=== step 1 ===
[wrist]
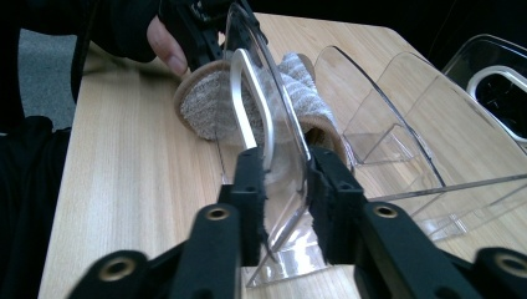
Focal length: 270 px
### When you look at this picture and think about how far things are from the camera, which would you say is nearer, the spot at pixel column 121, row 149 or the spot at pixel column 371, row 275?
the spot at pixel column 371, row 275

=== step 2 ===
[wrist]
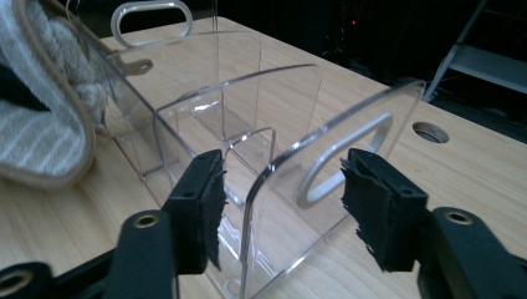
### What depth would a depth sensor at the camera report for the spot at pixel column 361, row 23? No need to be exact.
189 cm

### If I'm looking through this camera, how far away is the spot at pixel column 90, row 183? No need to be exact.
26 cm

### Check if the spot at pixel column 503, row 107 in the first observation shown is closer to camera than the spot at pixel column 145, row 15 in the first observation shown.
no

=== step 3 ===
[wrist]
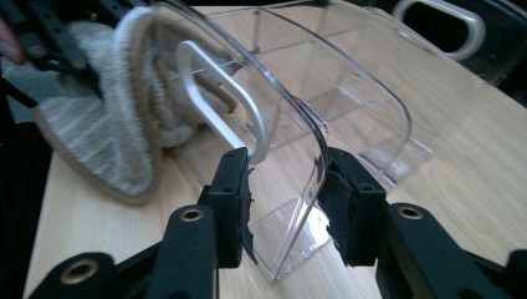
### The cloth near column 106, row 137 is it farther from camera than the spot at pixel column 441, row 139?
no

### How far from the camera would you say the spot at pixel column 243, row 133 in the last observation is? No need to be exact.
29 cm

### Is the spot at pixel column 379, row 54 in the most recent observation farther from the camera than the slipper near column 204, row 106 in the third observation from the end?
yes

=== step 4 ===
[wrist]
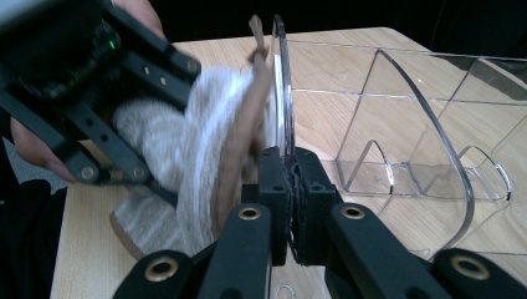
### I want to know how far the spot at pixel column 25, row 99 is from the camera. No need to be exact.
12 cm

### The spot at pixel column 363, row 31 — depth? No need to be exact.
56 cm

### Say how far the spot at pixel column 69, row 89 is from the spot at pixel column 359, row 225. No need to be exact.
13 cm

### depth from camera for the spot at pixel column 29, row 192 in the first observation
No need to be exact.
26 cm

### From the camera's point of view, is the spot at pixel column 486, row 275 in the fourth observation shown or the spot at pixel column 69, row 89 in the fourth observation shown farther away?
the spot at pixel column 69, row 89 in the fourth observation shown

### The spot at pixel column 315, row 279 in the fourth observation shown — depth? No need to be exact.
20 cm

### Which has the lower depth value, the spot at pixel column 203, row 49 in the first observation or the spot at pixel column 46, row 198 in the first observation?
the spot at pixel column 203, row 49 in the first observation

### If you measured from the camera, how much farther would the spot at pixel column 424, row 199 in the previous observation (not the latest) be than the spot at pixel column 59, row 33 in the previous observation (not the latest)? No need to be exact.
9 cm

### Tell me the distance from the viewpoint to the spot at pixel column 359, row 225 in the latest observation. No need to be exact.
6 cm

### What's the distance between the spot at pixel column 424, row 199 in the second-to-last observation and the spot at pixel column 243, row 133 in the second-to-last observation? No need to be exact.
19 cm

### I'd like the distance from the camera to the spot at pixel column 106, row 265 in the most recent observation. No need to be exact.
19 cm

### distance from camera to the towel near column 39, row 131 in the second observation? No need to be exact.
20 cm

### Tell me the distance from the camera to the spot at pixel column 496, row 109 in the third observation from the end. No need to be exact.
184 cm

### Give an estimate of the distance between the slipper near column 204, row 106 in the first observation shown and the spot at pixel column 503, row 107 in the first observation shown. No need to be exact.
210 cm

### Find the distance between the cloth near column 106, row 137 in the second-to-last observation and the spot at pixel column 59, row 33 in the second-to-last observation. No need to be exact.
8 cm

